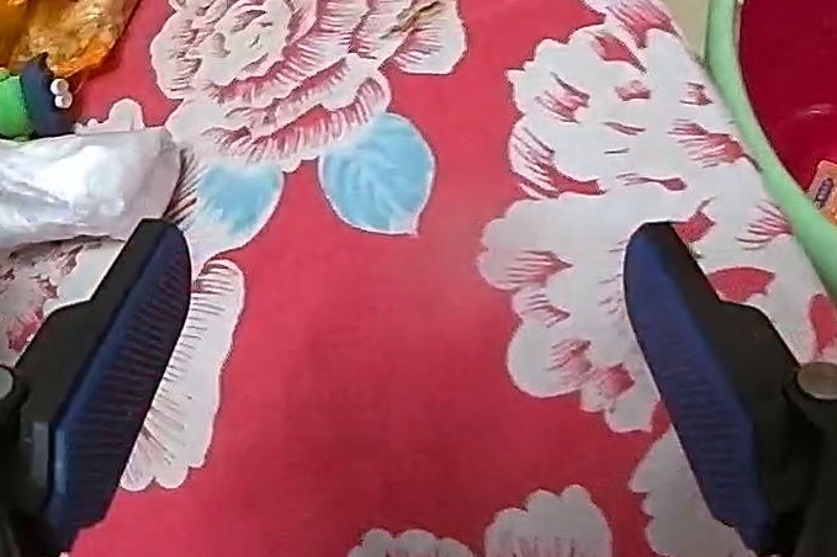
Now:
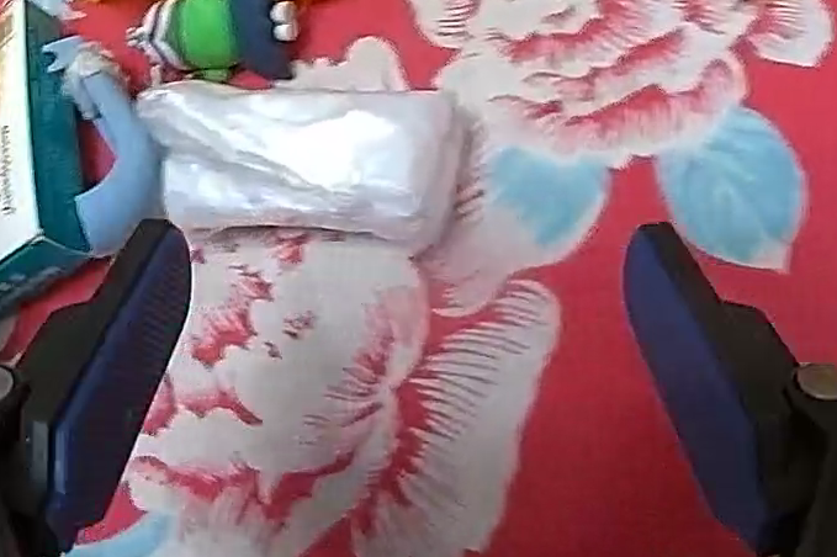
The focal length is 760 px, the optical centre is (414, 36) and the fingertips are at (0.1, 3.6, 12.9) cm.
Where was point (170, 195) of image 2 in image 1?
out of view
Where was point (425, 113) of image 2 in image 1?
[136, 141]
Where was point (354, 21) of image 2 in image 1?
[115, 88]
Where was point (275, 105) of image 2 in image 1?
[40, 148]
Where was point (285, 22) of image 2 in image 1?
[60, 94]
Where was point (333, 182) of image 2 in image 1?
[73, 196]
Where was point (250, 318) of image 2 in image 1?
[43, 313]
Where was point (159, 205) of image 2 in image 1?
out of view
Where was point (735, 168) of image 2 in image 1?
[378, 159]
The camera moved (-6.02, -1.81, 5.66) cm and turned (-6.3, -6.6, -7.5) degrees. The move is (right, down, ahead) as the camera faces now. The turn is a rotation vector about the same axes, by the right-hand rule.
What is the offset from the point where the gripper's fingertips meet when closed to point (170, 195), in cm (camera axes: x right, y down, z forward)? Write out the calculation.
Match in image 1: out of view, so can't triangulate
Depth by eye ≈ 17.2 cm
Right of the camera ≈ -5.8 cm
Down from the camera ≈ 3.8 cm
From the fingertips = (right, down, depth) − fingertips = (-5.8, 3.8, 17.2) − (0.1, 3.6, 12.9) = (-5.9, 0.2, 4.3) cm
Is that point where the fingertips would close? no
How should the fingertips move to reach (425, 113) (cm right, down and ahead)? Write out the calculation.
Match in image 1: (136, 141)
Lens distortion: too large to triangulate
Depth by eye ≈ 16.2 cm
Right of the camera = (x − centre x) × depth / focal length = (425 − 414) × 16.2 / 760 = 0.2 cm
Down from the camera = (y − centre y) × depth / focal length = (113 − 36) × 16.2 / 760 = 1.6 cm
From the fingertips = (right, down, depth) − fingertips = (0.2, 1.6, 16.2) − (0.1, 3.6, 12.9) = (0.1, -2.0, 3.3) cm
Is that point where the fingertips would close? no
